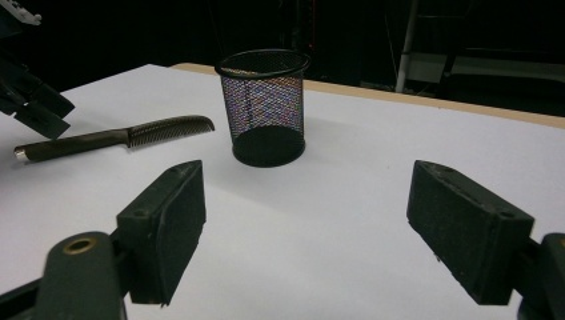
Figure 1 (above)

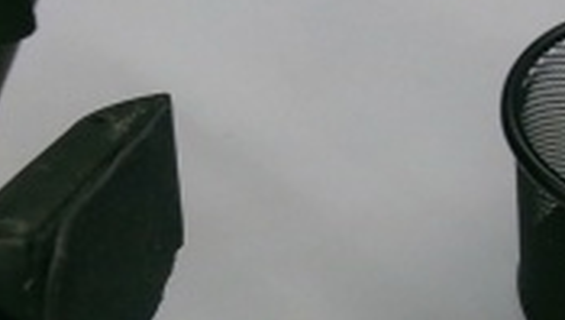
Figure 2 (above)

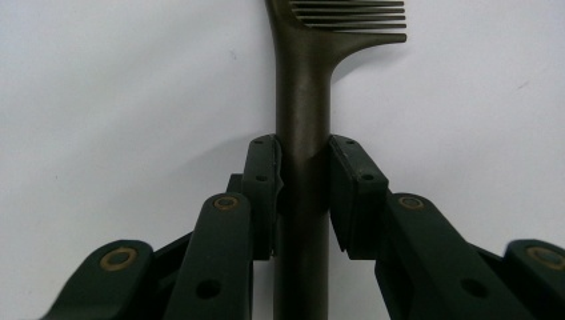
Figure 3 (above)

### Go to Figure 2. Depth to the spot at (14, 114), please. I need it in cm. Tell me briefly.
The depth is 41 cm.

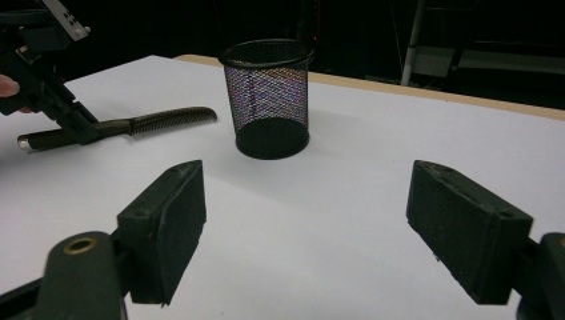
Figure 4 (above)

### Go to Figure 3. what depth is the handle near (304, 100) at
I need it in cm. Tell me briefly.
Somewhere near 9 cm.

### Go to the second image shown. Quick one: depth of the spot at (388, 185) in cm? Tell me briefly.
Roughly 31 cm.

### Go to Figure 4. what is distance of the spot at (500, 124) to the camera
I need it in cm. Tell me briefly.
It's roughly 33 cm from the lens.

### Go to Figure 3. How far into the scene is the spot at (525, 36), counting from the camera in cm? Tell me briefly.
Roughly 11 cm.

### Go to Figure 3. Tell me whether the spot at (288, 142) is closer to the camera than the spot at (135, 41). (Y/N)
Y

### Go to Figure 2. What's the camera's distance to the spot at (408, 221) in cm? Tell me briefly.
Close to 30 cm.

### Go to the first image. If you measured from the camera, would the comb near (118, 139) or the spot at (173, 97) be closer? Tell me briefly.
The comb near (118, 139) is closer to the camera.

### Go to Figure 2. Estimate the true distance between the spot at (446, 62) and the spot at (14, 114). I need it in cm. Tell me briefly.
Close to 24 cm.

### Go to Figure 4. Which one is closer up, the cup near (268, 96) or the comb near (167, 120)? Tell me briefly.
The cup.

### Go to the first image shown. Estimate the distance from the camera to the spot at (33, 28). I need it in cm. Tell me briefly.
The depth is 103 cm.

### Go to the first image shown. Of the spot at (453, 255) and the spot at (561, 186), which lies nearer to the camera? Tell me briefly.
The spot at (453, 255), it seems.

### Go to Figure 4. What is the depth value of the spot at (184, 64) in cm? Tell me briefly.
That's 58 cm.

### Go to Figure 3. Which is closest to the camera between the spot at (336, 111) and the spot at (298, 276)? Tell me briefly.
That's the spot at (298, 276).

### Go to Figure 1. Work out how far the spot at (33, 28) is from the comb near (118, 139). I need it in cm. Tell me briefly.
Around 107 cm, point to point.

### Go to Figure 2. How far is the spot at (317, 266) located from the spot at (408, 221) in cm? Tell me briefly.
4 cm or so.

